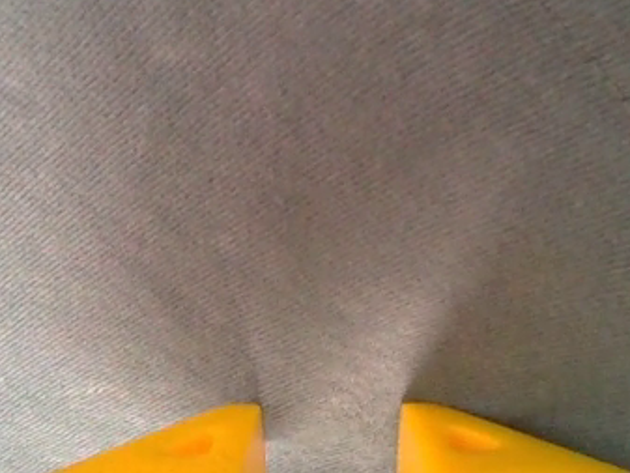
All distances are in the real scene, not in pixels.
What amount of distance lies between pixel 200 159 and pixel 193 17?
16mm

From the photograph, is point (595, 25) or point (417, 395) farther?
point (417, 395)

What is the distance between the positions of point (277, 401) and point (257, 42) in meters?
0.051

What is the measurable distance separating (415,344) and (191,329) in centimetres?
2.9

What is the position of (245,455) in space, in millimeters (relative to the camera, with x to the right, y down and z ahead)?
(-7, 23, 80)

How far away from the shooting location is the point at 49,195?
0.089m

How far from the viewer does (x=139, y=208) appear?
8.6cm

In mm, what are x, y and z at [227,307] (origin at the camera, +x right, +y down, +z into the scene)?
(-11, 9, 93)

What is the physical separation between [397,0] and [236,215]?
0.031m

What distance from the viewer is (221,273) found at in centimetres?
8.9

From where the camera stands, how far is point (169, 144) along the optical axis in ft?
0.260

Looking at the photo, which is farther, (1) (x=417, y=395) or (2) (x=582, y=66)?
(1) (x=417, y=395)

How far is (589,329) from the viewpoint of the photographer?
0.262 ft

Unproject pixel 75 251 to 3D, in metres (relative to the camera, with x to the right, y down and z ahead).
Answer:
(-0.030, 0.002, 0.093)

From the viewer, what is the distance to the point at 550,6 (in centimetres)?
6.0

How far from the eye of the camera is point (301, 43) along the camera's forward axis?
68mm

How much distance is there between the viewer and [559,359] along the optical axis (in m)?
0.084

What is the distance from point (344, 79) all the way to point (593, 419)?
5.0cm

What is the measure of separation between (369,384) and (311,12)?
48mm

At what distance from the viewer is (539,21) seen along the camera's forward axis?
61mm
